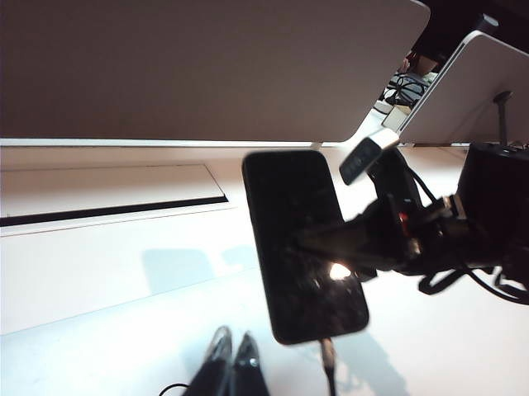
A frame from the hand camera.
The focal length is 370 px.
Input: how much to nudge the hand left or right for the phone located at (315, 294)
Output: 0.042 meters right.
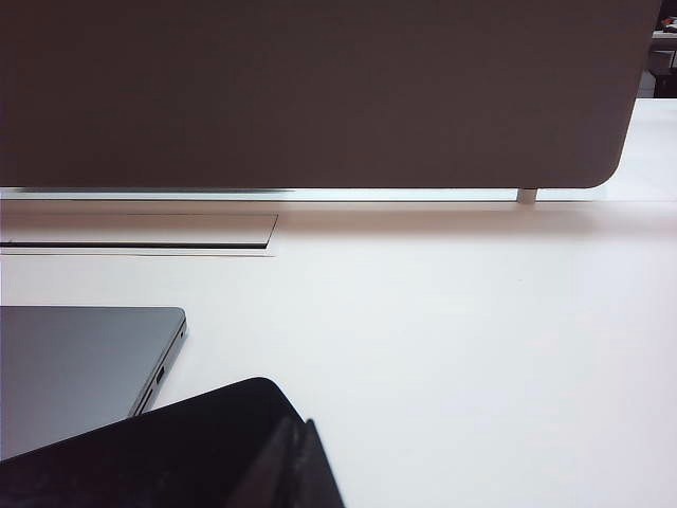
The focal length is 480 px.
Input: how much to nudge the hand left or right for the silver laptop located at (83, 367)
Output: 0.167 meters left.
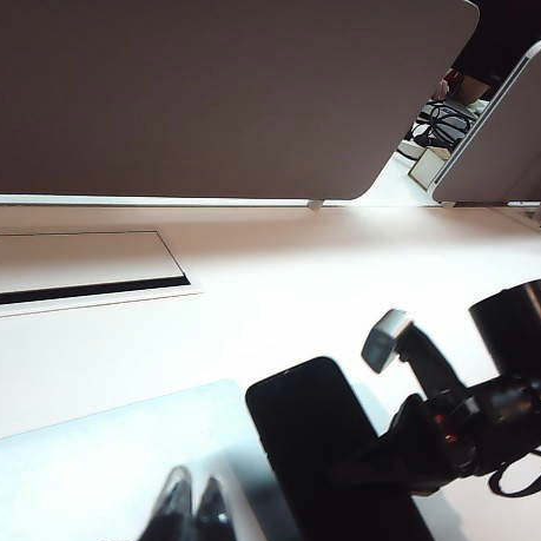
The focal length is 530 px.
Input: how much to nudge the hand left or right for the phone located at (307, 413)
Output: 0.052 meters right.
